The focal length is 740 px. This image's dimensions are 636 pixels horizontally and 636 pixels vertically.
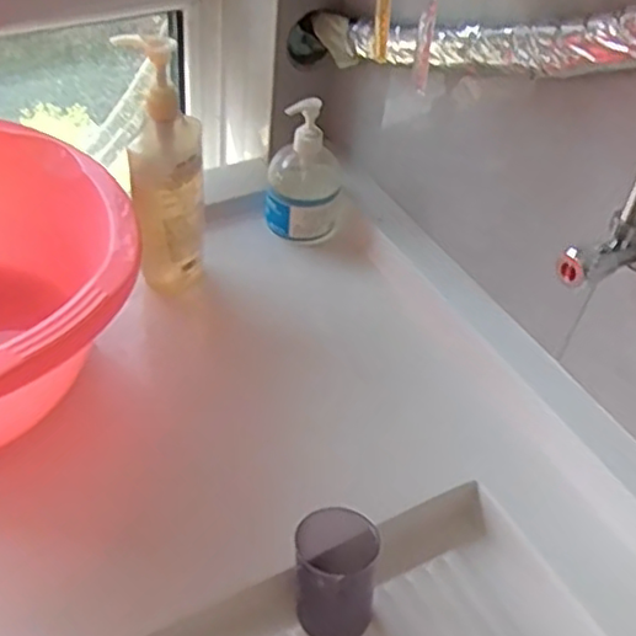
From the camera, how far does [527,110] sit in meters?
0.920

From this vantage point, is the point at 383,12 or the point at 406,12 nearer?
the point at 383,12

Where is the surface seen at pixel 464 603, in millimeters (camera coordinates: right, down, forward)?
(119, 234, 622)

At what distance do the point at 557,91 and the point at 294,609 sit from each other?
66.6cm

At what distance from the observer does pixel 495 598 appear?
2.069ft

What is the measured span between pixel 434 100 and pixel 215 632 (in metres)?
0.667

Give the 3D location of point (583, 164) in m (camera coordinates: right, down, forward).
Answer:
(0.332, -0.194, 0.936)

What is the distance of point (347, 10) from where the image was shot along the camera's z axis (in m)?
0.826

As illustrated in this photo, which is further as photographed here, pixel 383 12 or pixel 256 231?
pixel 256 231

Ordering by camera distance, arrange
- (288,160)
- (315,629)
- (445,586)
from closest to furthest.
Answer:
(315,629)
(445,586)
(288,160)

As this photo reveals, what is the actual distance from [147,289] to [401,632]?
1.409 feet

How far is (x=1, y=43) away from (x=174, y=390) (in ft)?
1.548

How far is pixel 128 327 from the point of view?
0.787 meters

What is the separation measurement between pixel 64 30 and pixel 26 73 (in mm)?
90

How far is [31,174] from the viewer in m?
0.778

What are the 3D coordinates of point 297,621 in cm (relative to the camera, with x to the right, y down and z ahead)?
(-1.7, 23.5, 58.1)

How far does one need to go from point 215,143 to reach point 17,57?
292 millimetres

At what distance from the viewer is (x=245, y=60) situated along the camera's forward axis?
100.3cm

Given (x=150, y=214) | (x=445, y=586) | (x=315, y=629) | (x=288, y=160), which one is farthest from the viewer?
(x=288, y=160)

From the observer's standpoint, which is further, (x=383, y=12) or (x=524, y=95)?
(x=524, y=95)

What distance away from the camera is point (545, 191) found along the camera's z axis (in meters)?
0.971

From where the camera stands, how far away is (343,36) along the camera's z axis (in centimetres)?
81.8

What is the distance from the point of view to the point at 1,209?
2.610 ft
